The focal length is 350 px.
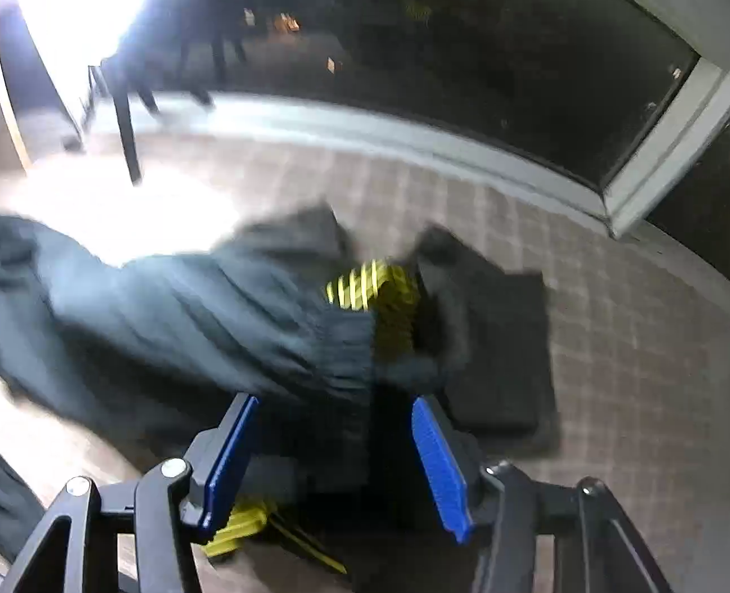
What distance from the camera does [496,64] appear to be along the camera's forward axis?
11.76 inches

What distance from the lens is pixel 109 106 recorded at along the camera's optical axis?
40.1 cm

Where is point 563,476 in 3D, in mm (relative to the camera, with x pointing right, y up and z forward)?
(220, -188, 291)

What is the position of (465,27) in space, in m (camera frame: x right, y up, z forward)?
(0.111, 0.279, 0.268)

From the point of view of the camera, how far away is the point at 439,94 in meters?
0.357

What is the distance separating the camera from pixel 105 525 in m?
0.045

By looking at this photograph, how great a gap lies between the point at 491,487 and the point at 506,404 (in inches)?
10.51

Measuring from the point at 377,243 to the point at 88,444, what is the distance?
1.291 ft

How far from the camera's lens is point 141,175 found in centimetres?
40.7

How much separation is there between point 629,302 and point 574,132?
0.248m

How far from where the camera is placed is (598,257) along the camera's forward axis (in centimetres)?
42.0

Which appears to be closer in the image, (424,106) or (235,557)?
(235,557)

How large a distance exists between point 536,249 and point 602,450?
0.865ft

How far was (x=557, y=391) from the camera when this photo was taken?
13.05 inches

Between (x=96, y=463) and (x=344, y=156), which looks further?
(x=344, y=156)

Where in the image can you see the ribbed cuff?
(345, 346)

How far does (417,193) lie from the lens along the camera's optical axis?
1.379ft
